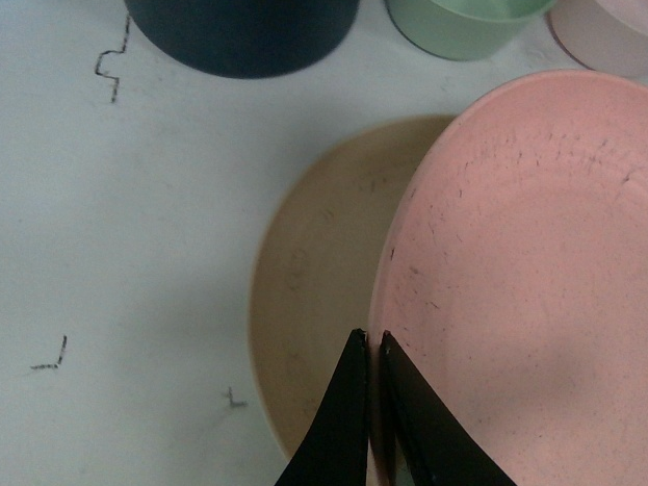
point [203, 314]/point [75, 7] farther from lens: Point [75, 7].
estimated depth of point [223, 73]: 10 inches.
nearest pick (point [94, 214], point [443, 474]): Point [443, 474].
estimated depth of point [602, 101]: 6 inches.
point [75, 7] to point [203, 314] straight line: 9 inches.
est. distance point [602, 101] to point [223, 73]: 8 inches.
